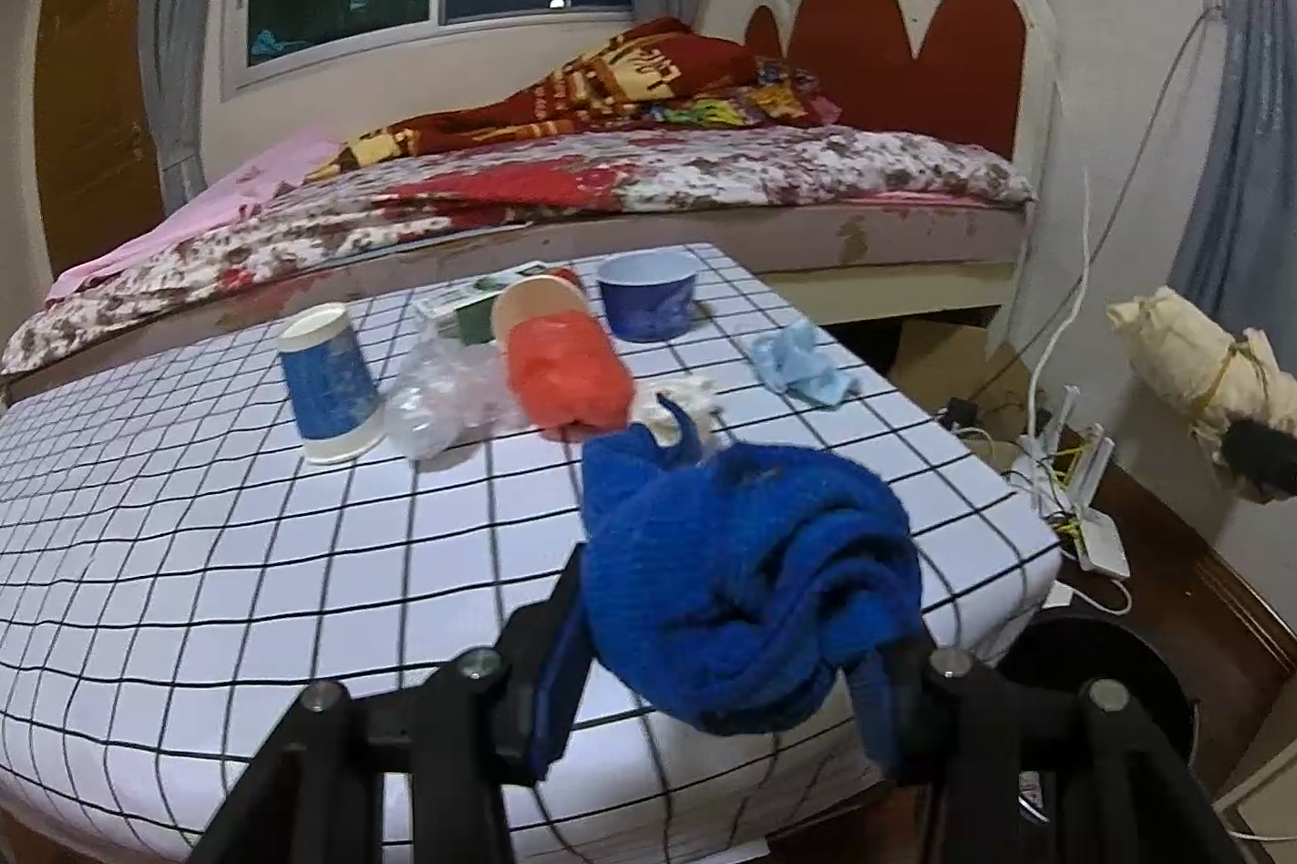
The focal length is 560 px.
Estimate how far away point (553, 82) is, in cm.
151.1
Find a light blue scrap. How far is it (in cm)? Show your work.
Location: (802, 368)
Edges: (771, 332), (830, 409)
Span in pixels = sqrt((830 - 771)^2 + (409 - 332)^2) = 97 px
Physical span ≈ 5.9 cm
Distance = focal length * physical span / span in pixels = 560 * 5.9 / 97 = 34.1 cm
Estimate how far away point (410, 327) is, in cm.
45.4
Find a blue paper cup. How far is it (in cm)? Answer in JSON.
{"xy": [331, 382], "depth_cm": 27.4}
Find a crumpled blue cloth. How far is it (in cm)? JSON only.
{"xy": [748, 573], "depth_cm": 7.7}
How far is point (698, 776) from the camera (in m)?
0.175
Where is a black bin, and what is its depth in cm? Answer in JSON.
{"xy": [1095, 656], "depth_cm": 41.8}
